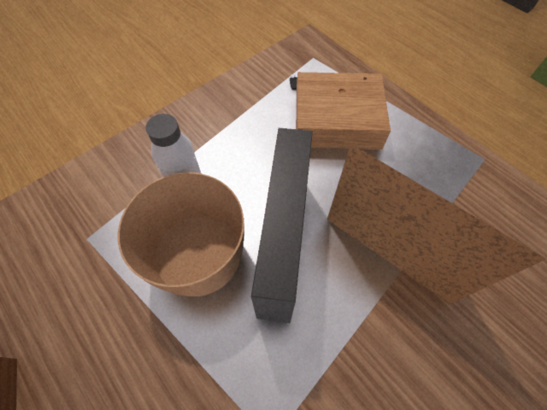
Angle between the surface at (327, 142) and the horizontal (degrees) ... 90
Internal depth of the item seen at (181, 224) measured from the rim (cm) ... 7.7
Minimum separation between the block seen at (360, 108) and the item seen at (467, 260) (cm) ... 8.3
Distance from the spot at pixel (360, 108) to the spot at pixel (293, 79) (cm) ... 12.7
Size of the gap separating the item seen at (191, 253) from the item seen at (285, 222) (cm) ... 1.8
